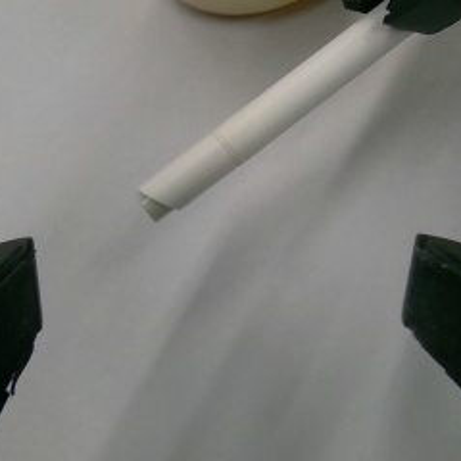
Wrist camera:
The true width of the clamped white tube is 0.011 meters.
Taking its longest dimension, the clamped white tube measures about 0.084 meters.
